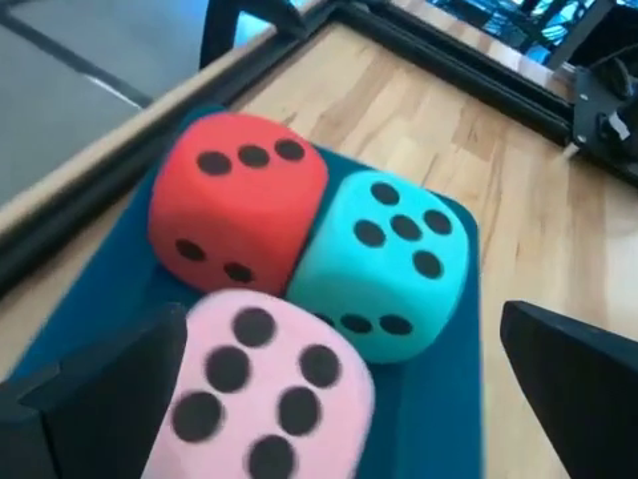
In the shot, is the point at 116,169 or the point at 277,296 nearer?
the point at 277,296

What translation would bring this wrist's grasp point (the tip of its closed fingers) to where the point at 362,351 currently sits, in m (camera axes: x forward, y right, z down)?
(0.137, 0.017, 0.044)

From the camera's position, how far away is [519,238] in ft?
1.247

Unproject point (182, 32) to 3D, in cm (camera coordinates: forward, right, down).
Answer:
(188.3, -60.0, -91.0)

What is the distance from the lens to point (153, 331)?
0.086 meters

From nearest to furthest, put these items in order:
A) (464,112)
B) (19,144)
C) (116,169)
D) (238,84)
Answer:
1. (116,169)
2. (238,84)
3. (464,112)
4. (19,144)

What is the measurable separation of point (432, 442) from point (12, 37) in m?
1.964

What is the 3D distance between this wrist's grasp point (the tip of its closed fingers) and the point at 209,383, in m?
0.069

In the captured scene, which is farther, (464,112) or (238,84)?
(464,112)

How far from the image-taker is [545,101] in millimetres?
523

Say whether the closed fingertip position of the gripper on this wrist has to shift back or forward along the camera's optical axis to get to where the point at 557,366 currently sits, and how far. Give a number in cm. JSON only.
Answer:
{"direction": "back", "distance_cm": 2.1}

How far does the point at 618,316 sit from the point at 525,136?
0.220 meters

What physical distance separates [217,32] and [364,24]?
0.575ft

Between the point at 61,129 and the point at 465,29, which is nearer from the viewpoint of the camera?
the point at 465,29

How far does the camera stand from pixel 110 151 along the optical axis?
0.927 ft

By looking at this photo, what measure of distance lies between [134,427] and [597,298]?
1.289 ft

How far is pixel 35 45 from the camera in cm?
155.7

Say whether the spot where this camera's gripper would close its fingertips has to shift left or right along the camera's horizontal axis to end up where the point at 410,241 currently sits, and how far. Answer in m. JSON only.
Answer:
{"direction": "right", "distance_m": 0.038}

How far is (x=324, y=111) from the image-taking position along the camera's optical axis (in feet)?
1.318

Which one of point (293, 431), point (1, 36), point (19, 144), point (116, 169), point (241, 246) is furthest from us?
point (1, 36)

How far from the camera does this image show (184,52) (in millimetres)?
1803

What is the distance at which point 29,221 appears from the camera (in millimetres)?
236

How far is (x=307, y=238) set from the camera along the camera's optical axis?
8.62 inches

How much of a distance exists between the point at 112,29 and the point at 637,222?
194.5cm

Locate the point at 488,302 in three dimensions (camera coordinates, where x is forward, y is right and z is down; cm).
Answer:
(32.5, 12.7, 4.7)

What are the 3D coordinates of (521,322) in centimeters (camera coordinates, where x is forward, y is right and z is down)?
(10.1, 4.7, 1.9)

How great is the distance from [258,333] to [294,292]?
65 mm
